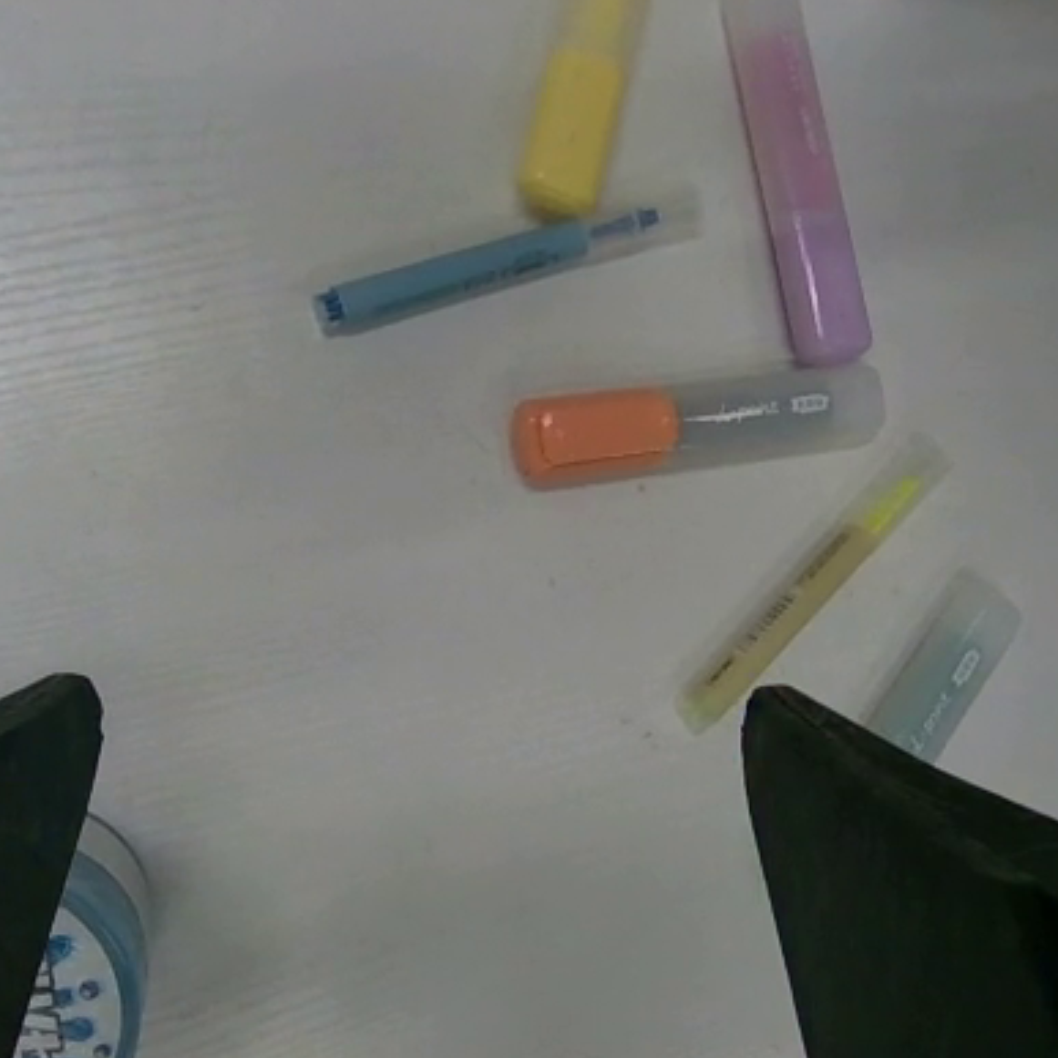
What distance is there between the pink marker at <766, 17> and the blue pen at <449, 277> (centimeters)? 13.3 cm
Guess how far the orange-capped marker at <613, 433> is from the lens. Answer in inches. 11.7 in
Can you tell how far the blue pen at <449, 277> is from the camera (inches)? 11.6 in
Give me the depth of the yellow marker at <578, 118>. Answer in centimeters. 29.7 cm
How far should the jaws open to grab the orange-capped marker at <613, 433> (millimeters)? 24 mm
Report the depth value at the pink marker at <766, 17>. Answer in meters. 0.321 m
